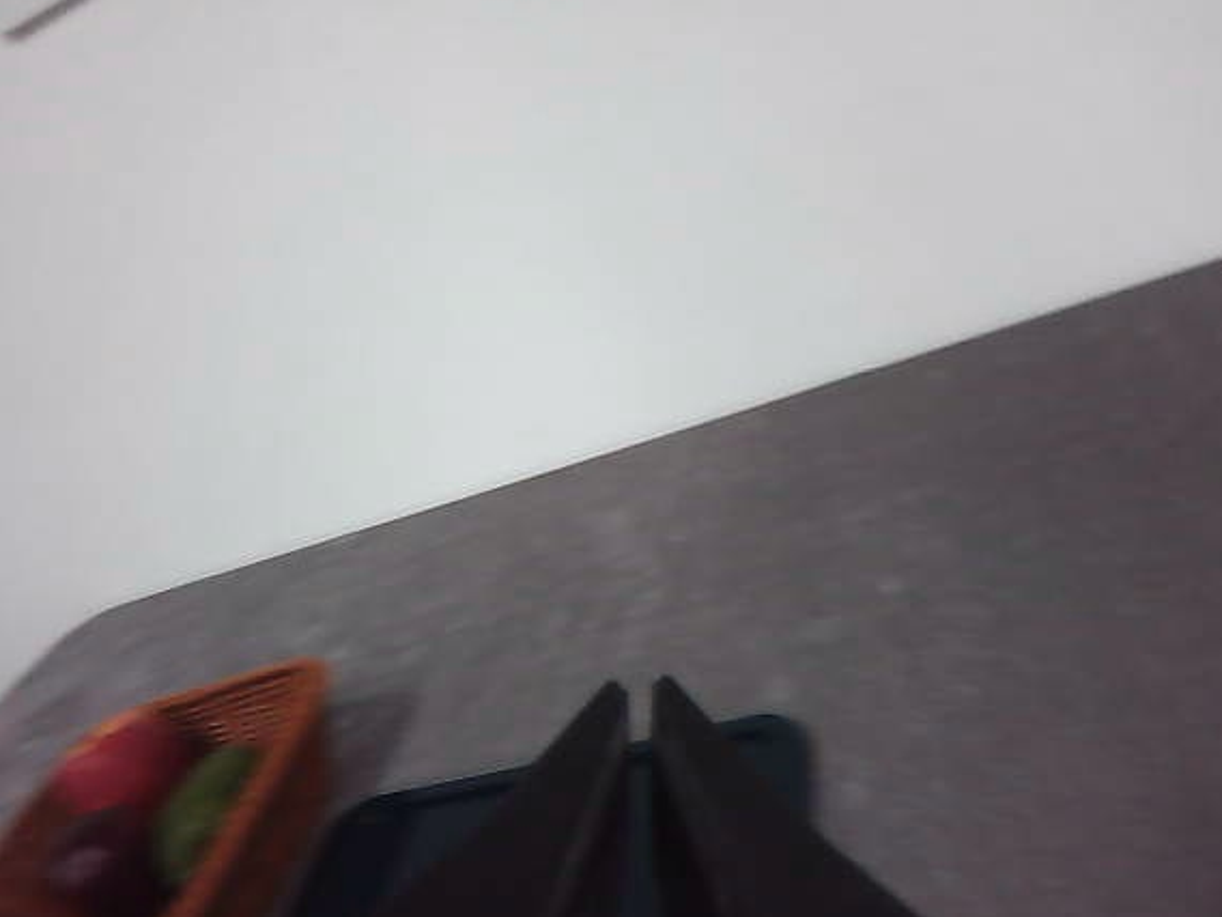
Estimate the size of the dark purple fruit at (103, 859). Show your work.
Real size ≈ 6.2 cm
Edge pixels: (70, 828), (156, 909)
Apparent size = sqrt((156 - 70)^2 + (909 - 828)^2) = 118 px
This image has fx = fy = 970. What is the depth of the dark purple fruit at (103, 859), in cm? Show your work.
Depth = focal length * real size / apparent size = 970 * 6.2 / 118 = 51.0 cm
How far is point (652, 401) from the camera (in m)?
0.799
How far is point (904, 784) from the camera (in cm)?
40.6
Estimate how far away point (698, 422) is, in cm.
80.1
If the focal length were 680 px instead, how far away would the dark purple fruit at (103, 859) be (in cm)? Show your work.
Depth = focal length * real size / apparent size = 680 * 6.2 / 118 = 35.7 cm
